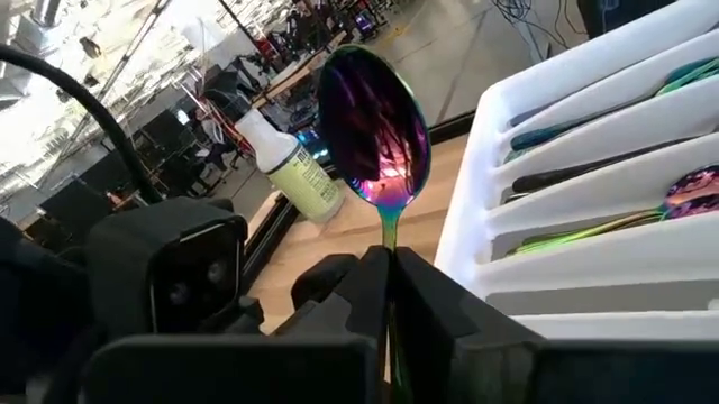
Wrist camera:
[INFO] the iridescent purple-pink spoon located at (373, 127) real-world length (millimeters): 49
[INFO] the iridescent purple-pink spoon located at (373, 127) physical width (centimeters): 3
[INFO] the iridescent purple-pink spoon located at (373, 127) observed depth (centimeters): 11
